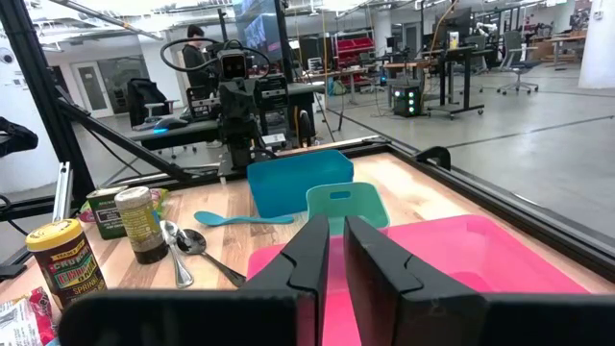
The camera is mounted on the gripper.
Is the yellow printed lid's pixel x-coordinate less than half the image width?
yes
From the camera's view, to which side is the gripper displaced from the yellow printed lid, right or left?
right
